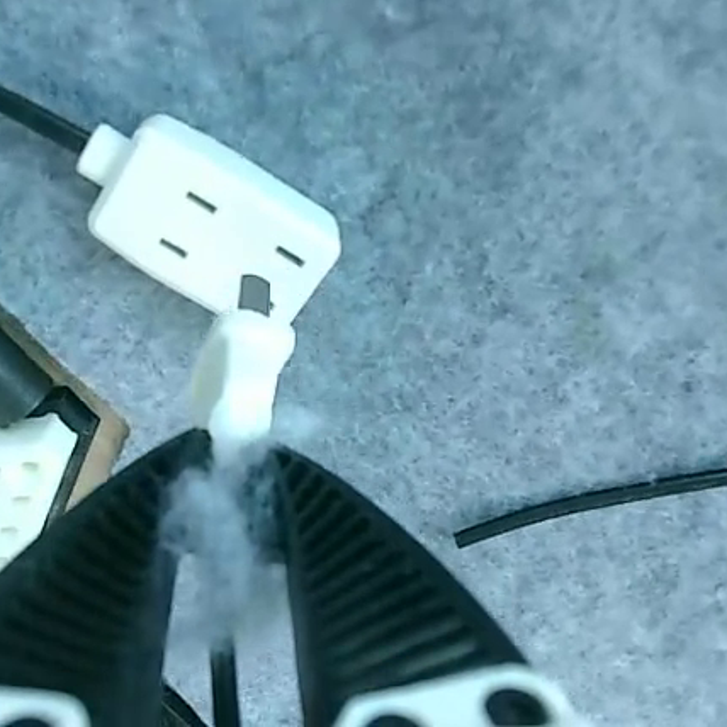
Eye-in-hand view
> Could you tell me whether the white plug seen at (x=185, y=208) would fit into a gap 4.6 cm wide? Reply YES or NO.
YES
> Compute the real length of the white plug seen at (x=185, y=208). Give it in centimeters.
approximately 5.7 cm
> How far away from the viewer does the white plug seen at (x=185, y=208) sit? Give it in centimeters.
approximately 15.8 cm
